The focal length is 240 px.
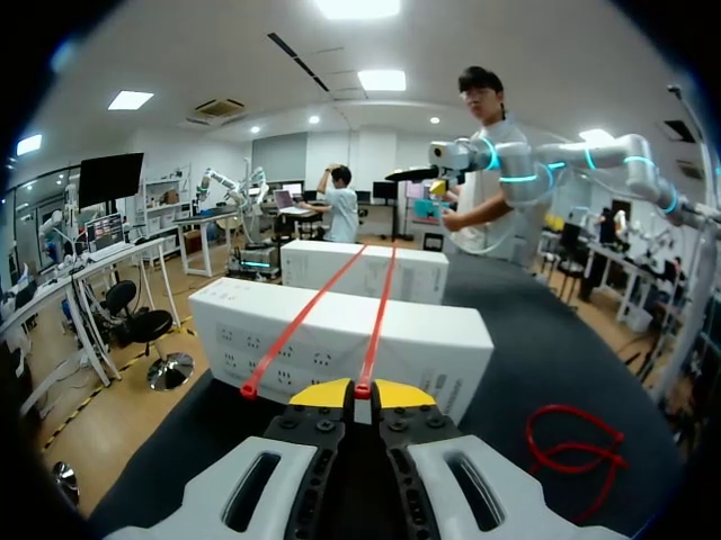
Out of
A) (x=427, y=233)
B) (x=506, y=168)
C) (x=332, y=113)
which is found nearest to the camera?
(x=506, y=168)

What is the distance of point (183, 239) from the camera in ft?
8.123

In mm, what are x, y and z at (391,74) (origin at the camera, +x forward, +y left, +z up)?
(2147, -314, 2536)

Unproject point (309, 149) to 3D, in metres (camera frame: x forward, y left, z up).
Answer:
(4.912, 1.336, 3.047)

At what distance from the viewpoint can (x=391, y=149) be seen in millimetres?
4558

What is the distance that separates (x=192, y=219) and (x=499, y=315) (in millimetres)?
3164

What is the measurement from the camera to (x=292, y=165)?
5094 millimetres

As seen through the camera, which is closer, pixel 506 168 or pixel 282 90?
pixel 506 168

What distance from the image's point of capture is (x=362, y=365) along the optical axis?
173mm

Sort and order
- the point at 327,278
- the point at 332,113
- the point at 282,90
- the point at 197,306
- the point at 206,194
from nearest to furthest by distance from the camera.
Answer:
the point at 197,306
the point at 327,278
the point at 206,194
the point at 282,90
the point at 332,113

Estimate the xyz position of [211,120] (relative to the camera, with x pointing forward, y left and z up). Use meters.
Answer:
(3.031, 2.908, 2.966)

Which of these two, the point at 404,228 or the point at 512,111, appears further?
the point at 404,228

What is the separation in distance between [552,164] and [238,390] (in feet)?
3.458

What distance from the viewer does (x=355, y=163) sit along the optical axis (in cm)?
493.9

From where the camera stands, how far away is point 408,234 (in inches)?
201.98

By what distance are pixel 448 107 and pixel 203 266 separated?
456.1cm

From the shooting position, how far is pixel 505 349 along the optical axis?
1.041ft

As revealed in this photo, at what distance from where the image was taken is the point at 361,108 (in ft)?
11.034

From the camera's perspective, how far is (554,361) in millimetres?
273

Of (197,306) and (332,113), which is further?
(332,113)

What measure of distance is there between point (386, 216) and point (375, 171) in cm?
103.1

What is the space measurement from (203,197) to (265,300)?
2.955m

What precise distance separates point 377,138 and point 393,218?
1829mm
